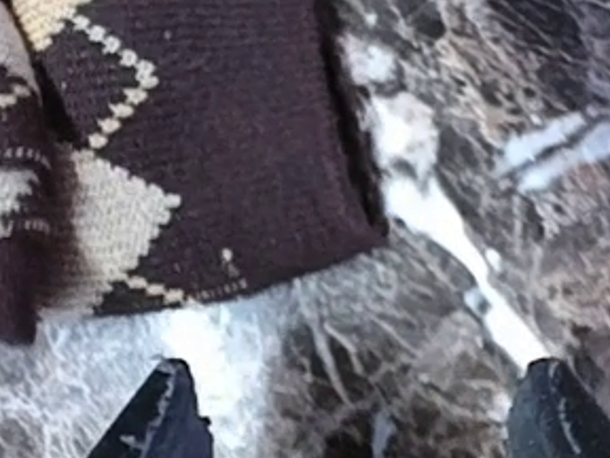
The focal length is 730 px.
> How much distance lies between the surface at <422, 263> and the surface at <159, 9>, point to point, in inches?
2 inches
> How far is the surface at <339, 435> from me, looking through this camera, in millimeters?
119 millimeters
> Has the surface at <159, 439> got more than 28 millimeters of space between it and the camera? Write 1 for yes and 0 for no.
1
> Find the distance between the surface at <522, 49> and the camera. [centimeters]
12 centimeters
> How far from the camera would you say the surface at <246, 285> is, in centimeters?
12 centimeters
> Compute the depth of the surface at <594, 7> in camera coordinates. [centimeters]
11 centimeters
